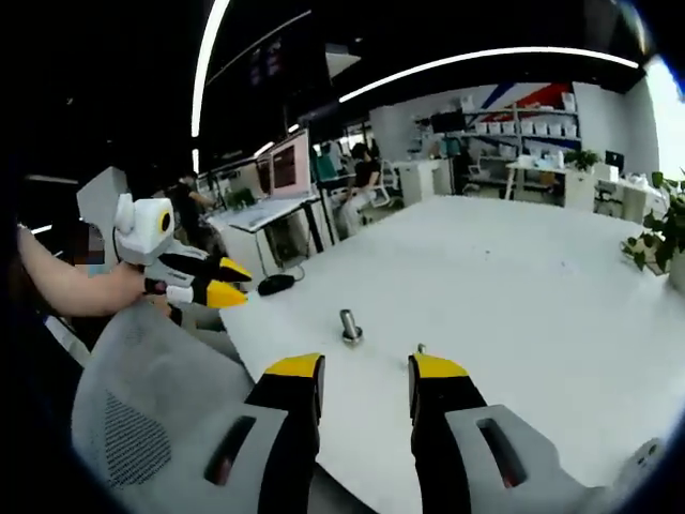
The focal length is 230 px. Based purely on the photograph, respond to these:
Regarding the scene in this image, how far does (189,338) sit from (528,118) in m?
6.183

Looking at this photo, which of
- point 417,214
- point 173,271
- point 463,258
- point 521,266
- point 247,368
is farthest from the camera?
point 417,214

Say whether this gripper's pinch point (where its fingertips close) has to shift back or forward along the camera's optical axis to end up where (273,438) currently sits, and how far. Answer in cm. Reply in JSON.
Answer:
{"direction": "back", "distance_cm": 8.2}

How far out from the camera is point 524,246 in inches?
20.44

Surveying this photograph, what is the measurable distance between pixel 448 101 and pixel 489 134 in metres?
1.412

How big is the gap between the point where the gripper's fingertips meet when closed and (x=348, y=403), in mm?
202

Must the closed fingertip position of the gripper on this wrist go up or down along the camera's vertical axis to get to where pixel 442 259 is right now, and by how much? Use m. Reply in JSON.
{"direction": "up", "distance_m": 0.043}

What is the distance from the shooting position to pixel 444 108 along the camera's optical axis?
15.550 ft

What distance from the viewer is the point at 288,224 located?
8.633ft

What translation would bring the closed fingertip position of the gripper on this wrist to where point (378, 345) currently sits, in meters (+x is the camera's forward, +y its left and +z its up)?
(0.227, -0.021, -0.095)

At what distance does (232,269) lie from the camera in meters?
0.265

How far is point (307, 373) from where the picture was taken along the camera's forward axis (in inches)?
3.35

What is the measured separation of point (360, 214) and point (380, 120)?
476.1 centimetres

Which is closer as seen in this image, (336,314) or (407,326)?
(407,326)

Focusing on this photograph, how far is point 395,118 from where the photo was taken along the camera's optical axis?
5.554 metres

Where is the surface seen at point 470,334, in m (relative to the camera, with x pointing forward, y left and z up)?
(0.324, -0.183, -0.131)

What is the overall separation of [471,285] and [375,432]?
0.350 m

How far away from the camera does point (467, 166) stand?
4.162 m

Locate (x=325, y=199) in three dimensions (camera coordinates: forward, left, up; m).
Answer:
(2.485, 0.371, 0.623)

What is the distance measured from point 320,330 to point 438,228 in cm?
54.9

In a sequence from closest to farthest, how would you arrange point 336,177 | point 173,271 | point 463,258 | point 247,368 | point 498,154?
1. point 173,271
2. point 247,368
3. point 463,258
4. point 336,177
5. point 498,154

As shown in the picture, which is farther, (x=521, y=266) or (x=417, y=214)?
(x=417, y=214)

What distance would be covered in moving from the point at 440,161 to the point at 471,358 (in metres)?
4.165

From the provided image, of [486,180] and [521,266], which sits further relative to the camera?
[486,180]

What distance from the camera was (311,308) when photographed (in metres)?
0.487

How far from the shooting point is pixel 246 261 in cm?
201.5

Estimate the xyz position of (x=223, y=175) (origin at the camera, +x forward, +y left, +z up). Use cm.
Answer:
(426.8, 310.1, 182.6)
